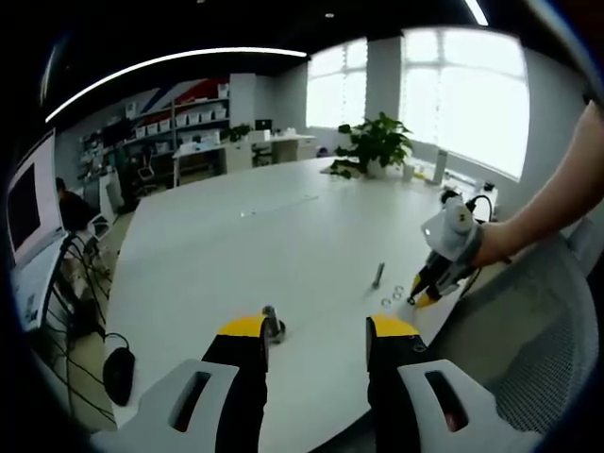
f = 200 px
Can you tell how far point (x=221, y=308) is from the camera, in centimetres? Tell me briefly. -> The estimated depth of point (x=221, y=308) from the camera is 31.5cm.
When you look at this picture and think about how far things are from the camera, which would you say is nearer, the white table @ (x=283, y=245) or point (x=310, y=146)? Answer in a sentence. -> Of the white table @ (x=283, y=245) and point (x=310, y=146), the lower depth value goes to the white table @ (x=283, y=245).
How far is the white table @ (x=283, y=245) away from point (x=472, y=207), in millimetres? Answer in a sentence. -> The real-world distance between the white table @ (x=283, y=245) and point (x=472, y=207) is approximately 410mm.
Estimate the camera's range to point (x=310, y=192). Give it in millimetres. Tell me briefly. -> Looking through the camera, point (x=310, y=192) is about 804mm away.
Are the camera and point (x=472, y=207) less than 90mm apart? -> no
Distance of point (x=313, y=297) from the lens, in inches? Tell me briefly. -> In this image, the depth of point (x=313, y=297) is roughly 13.8in.
